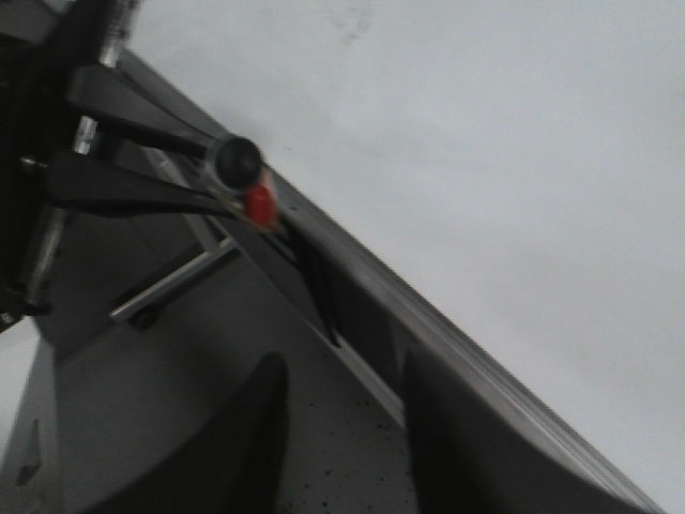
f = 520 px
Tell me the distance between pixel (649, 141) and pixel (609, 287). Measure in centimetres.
5.9 cm
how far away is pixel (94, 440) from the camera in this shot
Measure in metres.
1.260 m
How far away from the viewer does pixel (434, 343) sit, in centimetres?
25.6 cm
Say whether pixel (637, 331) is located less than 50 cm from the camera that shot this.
yes
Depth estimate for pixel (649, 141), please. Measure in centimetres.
20.6 cm
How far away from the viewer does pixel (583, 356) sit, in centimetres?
21.9 cm
